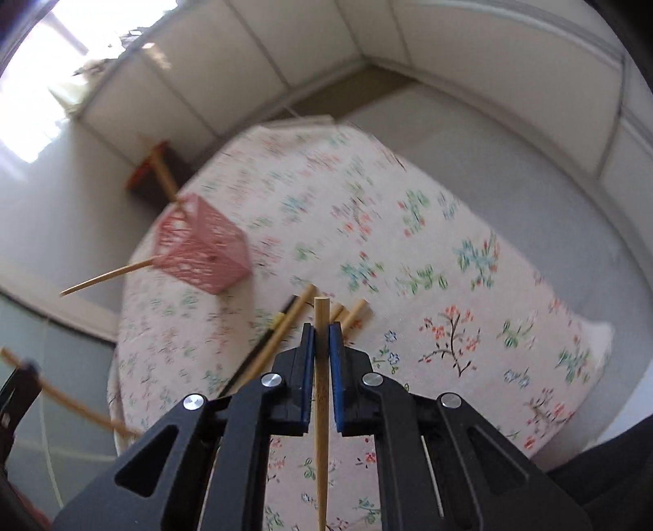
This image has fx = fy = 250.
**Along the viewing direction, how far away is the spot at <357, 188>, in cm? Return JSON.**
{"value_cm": 27.9}

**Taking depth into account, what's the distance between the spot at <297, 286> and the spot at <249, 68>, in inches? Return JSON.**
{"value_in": 42.6}

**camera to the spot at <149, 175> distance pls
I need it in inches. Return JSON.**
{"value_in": 29.2}

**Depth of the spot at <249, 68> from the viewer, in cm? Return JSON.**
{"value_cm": 79.7}

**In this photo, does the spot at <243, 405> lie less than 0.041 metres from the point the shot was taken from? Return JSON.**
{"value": false}

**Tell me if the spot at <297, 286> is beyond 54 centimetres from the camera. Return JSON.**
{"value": false}

